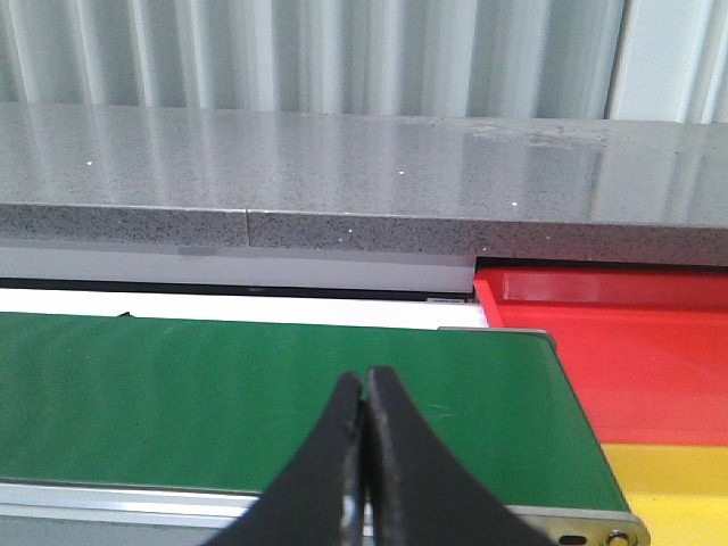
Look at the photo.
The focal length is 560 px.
Of the spot at pixel (654, 83) and the spot at pixel (93, 352), which lies nearer to the camera?
(A) the spot at pixel (654, 83)
(B) the spot at pixel (93, 352)
=> B
Guess how far the spot at pixel (41, 218) is from the lens.
(A) 102.9 cm
(B) 28.5 cm
(C) 54.2 cm
=> C
Can you tell how far the spot at pixel (334, 297) is from the camera?
(A) 58.2 cm
(B) 103.1 cm
(C) 182.8 cm
(D) 324.0 cm
=> A
Find the distance between the spot at pixel (405, 287) and the camera.
(A) 87.1 cm
(B) 57.7 cm
(C) 38.2 cm
(D) 131.4 cm
=> B
What's the z-distance of the spot at pixel (237, 313) from the camera?
(A) 36.8 cm
(B) 80.4 cm
(C) 118.8 cm
(D) 54.4 cm
=> D
If I drew a straight line from the spot at pixel (654, 83) to the spot at pixel (237, 313), how long would it be?
(A) 78.5 cm
(B) 154.6 cm
=> A
The spot at pixel (594, 303) is how far from the camera?
(A) 55.2 cm
(B) 99.6 cm
=> A
Could you work out the distance between the spot at pixel (594, 303) and the spot at pixel (334, 297)?
(A) 25.7 cm
(B) 12.4 cm
(C) 6.0 cm
(D) 53.3 cm
=> A
